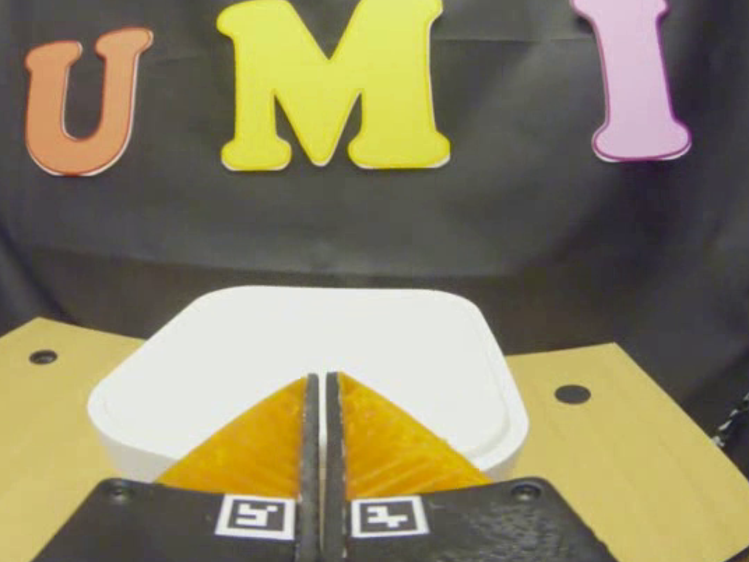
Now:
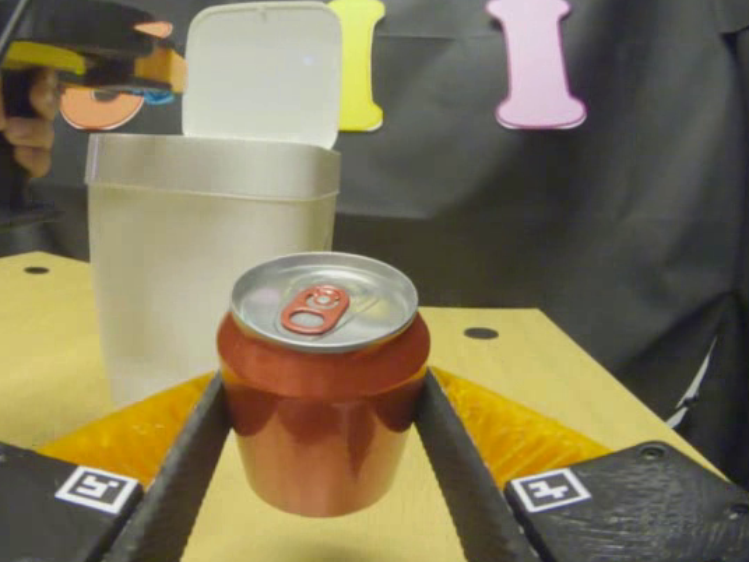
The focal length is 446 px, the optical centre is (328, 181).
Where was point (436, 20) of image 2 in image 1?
[507, 17]
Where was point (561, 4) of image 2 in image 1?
[657, 1]
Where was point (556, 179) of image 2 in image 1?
[645, 204]
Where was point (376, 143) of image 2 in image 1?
[445, 183]
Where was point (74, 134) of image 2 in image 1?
[51, 183]
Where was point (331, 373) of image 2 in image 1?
out of view
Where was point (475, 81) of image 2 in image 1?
[563, 100]
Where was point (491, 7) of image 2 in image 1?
[576, 3]
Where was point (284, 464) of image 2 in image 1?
out of view
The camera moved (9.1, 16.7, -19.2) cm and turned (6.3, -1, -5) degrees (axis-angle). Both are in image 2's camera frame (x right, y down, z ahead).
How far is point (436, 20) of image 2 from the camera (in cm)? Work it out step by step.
In image 1: (507, 17)
Lens distortion: too large to triangulate
Depth ≈ 79.1 cm
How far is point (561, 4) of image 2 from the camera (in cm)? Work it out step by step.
In image 1: (657, 1)
Lens distortion: too large to triangulate
Depth ≈ 70.4 cm
